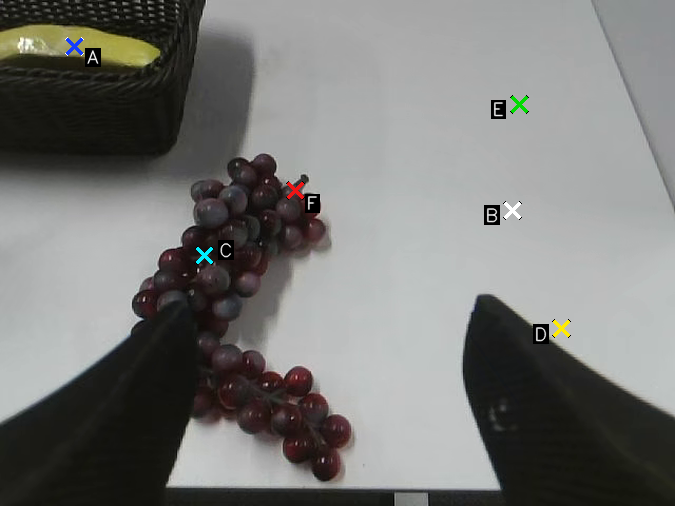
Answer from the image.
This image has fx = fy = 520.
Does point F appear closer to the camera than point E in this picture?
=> Yes.
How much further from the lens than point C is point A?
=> 0.079m.
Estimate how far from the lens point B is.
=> 0.404m.
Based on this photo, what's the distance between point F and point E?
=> 0.229m.
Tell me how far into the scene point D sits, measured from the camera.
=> 0.351m.
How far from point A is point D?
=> 0.421m.
